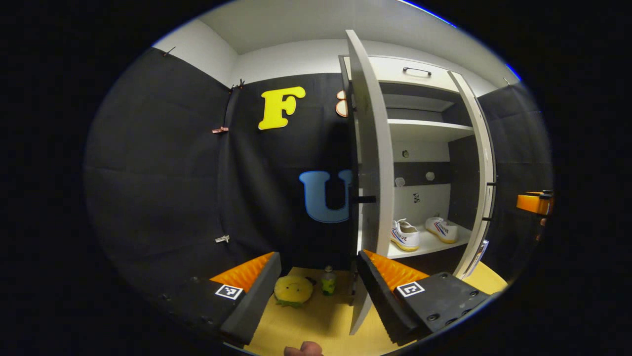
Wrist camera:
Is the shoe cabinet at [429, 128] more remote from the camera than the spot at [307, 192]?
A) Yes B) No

B

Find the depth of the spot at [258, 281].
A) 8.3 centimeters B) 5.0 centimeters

A

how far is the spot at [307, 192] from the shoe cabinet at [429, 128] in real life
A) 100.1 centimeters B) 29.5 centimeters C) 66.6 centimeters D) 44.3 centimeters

C

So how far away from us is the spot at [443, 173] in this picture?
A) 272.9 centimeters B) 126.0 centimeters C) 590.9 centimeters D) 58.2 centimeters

D

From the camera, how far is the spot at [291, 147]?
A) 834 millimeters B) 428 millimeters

A

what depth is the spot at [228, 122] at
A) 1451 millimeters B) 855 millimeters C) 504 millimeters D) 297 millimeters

B

